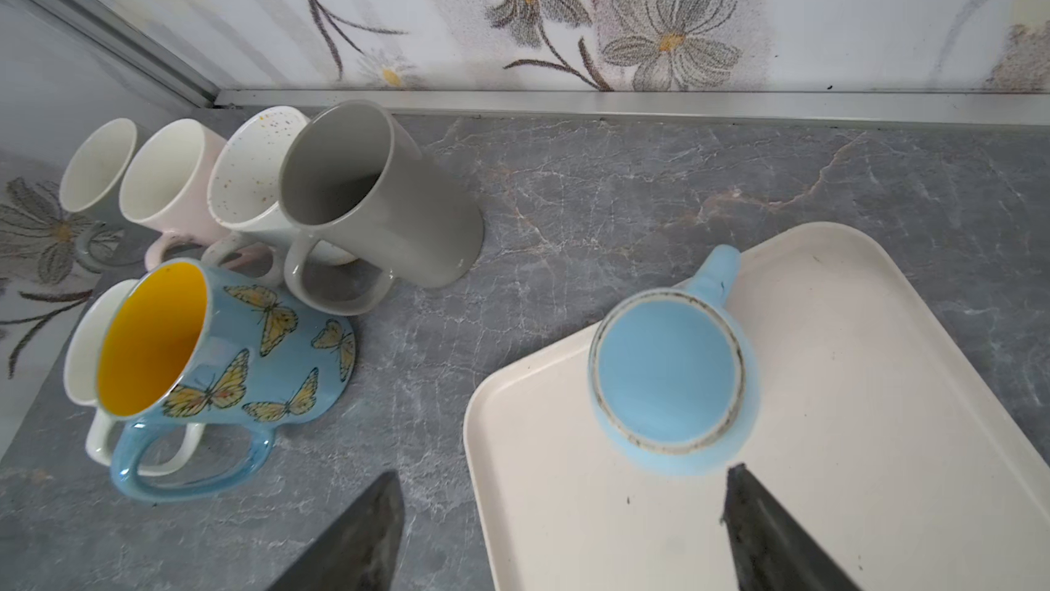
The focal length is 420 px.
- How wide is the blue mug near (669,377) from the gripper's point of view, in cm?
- 6.2 cm
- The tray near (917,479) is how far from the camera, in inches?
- 8.1 in
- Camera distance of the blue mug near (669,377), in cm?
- 15.8 cm
